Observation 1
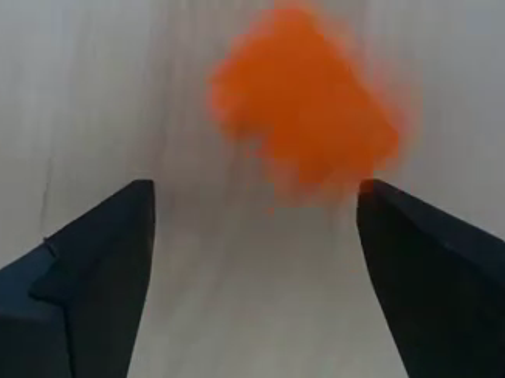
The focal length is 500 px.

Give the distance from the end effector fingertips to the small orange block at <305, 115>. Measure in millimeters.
around 25 mm
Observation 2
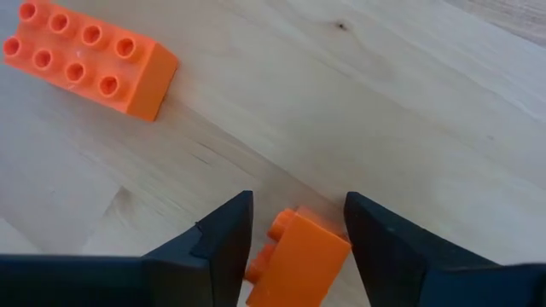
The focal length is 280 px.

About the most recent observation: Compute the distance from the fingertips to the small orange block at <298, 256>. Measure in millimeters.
around 29 mm
